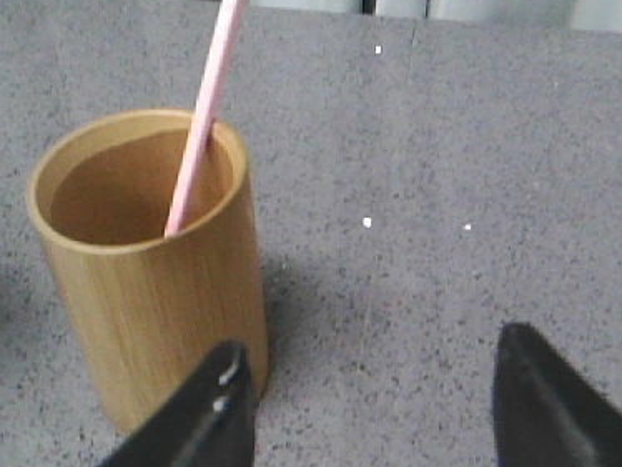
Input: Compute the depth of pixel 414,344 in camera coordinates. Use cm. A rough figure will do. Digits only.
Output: 41
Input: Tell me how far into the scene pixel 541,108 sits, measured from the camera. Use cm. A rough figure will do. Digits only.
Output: 54
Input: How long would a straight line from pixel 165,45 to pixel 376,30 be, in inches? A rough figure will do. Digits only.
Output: 6
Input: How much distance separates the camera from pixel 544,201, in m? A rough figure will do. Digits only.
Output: 0.48
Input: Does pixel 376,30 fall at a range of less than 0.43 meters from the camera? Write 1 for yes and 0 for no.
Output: 0
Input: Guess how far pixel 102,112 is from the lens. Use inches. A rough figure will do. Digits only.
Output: 22
